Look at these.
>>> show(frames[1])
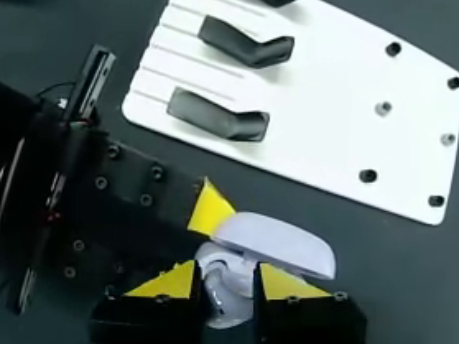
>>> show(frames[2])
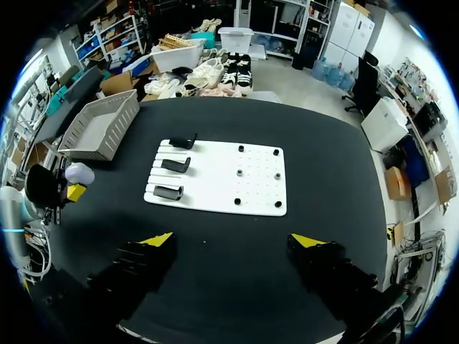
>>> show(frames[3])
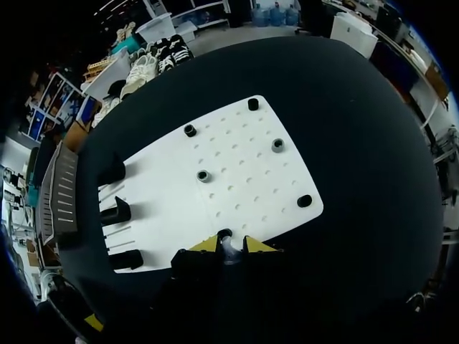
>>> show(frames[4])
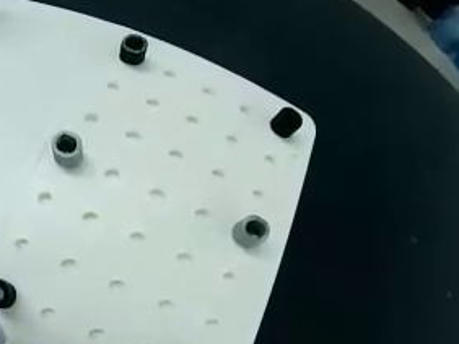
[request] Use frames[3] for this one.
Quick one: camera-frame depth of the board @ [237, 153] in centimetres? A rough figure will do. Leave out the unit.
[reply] 16
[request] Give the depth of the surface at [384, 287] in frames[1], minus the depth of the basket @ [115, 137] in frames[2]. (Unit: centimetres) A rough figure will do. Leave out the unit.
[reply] -5
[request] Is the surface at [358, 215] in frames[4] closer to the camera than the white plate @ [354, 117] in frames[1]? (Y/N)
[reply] Y
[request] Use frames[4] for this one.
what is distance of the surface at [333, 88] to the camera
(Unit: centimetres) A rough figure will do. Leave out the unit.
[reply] 22
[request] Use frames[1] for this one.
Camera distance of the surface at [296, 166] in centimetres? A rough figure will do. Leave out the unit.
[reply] 27
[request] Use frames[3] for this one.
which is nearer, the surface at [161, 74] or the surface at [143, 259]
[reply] surface at [143, 259]
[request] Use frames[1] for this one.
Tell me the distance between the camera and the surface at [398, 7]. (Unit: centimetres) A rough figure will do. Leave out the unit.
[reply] 30
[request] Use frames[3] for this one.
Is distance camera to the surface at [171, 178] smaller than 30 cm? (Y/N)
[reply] Y
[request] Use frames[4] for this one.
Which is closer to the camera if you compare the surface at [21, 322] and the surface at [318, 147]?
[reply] surface at [21, 322]
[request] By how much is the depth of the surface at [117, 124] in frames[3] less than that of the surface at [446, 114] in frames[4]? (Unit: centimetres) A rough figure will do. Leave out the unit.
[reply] 5
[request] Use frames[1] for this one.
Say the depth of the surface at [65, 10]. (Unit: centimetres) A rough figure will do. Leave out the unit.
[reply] 25
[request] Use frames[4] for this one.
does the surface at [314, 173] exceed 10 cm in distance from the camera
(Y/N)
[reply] Y
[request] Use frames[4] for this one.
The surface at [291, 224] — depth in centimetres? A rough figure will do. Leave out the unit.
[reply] 16
